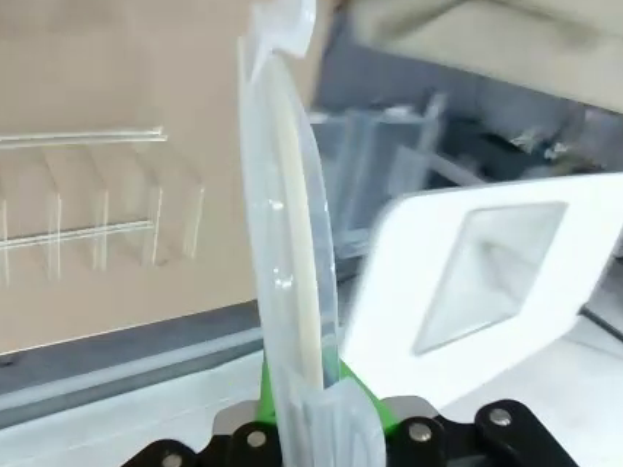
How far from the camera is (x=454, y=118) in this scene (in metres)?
2.084

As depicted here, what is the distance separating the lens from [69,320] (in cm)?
47.7

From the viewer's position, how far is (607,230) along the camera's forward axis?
136.5 cm

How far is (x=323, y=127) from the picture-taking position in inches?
63.74

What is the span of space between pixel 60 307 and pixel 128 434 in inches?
49.46

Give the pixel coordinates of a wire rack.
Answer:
(15, 211)

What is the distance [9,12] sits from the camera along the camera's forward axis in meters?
0.322

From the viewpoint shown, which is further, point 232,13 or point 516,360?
point 516,360

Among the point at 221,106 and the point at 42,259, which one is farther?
the point at 221,106

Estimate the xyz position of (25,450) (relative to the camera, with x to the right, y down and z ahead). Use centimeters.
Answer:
(-87.3, 64.7, 135.8)

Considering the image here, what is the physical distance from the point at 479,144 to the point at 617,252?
143.3cm

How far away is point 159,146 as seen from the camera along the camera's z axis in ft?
1.495

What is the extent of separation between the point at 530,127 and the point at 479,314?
1754mm

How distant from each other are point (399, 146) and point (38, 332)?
158.9 cm

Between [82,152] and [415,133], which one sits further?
[415,133]

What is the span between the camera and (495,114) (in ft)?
7.398

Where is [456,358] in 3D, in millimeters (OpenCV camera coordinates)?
(307, 265, 1081)

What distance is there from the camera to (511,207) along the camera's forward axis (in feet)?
3.013
